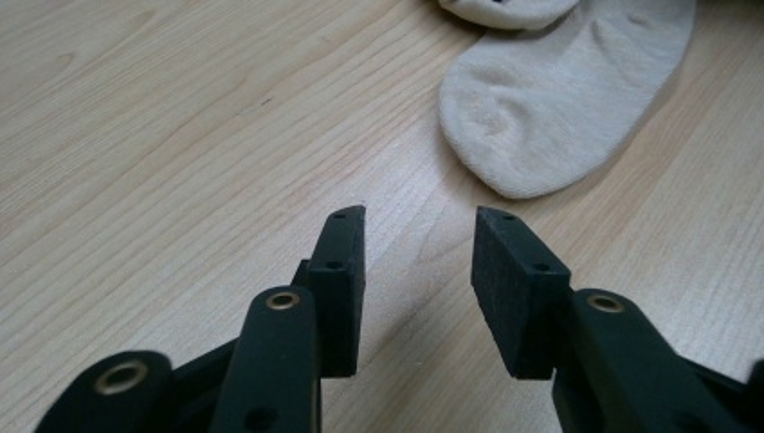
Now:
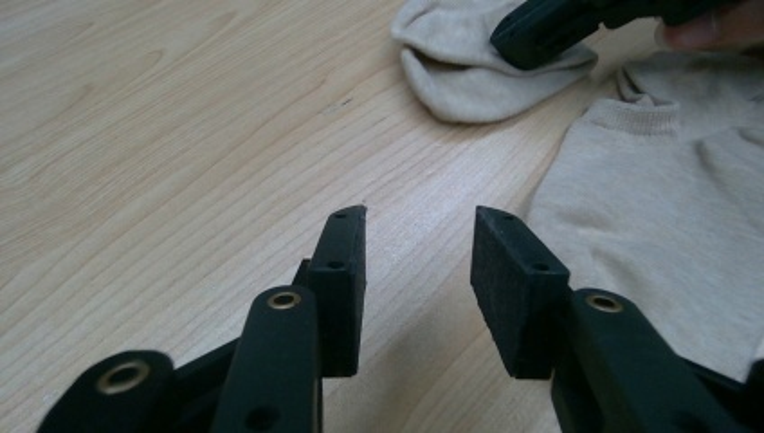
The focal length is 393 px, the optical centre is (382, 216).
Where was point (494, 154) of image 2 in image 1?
[416, 149]
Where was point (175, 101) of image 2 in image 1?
[84, 108]
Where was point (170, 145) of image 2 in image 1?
[76, 155]
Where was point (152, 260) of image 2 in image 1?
[47, 282]
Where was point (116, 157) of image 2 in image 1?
[14, 172]
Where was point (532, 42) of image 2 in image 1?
moved
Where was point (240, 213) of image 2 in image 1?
[147, 226]
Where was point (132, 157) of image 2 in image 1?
[33, 171]
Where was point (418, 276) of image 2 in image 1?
hidden
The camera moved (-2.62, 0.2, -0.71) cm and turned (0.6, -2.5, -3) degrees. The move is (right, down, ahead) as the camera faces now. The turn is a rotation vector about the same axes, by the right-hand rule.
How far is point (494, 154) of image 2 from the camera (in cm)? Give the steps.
Same point in image 1: (416, 149)
Lens distortion: small
With the camera's turn undone = (416, 149) rotated by (-0.6, 2.5, 3) degrees = (437, 155)
Shift in x = 437 - 494 = -57 px
Pixels from centre = 437 - 382 = 55 px
Depth = (focal length * move right - pixels from centre * move ahead) / shift = (393 * (-2.62) - 55 * (-0.71)) / (-57) = (-1029.66 - (-39.05)) / (-57) = -990.61 / (-57) = 17.4 cm
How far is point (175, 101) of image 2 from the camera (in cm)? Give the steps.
Same point in image 1: (84, 108)
Lens distortion: small
With the camera's turn undone = (84, 108) rotated by (-0.6, 2.5, 3) degrees = (117, 101)
Shift in x = 117 - 175 = -58 px
Pixels from centre = 117 - 382 = -265 px
Depth = (focal length * move right - pixels from centre * move ahead) / shift = (393 * (-2.62) - (-265) * (-0.71)) / (-58) = (-1029.66 - 188.15) / (-58) = -1217.81 / (-58) = 21.0 cm
